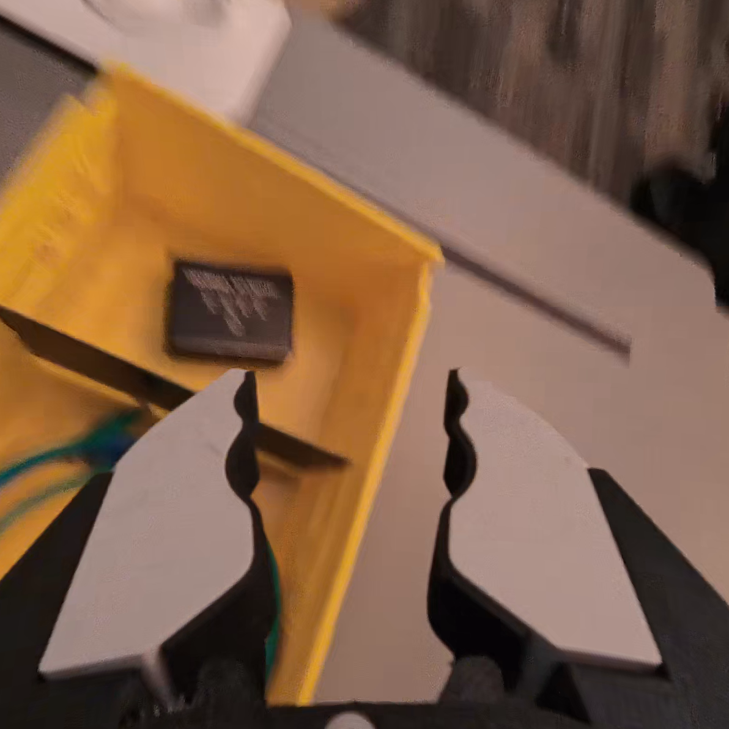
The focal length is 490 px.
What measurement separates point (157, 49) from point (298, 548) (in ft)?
1.286

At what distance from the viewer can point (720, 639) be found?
62 mm

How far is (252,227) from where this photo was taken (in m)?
0.348

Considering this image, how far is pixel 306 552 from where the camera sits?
27.6cm

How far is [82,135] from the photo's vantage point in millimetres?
267

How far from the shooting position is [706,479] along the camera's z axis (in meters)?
0.519

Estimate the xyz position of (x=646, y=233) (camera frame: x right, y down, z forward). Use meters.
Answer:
(0.325, -0.146, 0.590)

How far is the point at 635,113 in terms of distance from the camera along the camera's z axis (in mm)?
1985

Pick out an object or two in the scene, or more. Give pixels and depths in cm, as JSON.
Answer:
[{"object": "switch", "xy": [230, 309], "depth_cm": 33.3}]

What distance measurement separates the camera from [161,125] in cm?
29.4

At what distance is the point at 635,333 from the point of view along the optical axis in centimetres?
53.1

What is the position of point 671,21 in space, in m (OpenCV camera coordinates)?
(1.333, -1.474, 2.301)

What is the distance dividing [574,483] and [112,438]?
0.892ft
